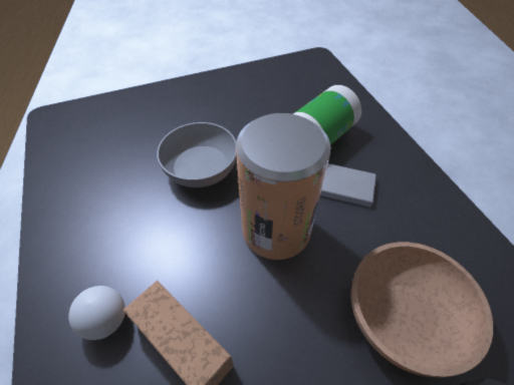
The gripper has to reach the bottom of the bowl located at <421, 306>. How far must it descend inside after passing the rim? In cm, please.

2.8 cm

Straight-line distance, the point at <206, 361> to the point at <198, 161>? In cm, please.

21.2 cm

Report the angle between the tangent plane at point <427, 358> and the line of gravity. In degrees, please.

55 deg

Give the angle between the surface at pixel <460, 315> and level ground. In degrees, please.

39 deg

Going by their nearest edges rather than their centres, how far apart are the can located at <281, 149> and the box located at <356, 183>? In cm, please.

2.8 cm

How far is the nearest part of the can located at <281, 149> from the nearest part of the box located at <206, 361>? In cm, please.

8.0 cm

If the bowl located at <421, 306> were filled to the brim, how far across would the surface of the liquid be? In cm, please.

9.4 cm

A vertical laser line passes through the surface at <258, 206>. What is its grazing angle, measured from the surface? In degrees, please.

0 deg

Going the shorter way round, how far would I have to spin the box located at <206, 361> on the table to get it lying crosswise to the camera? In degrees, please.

42 deg

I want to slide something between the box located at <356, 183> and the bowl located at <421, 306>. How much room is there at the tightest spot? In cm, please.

6.0 cm

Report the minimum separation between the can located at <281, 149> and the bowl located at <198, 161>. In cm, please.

4.0 cm

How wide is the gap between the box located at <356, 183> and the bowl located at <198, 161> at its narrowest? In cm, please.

9.0 cm

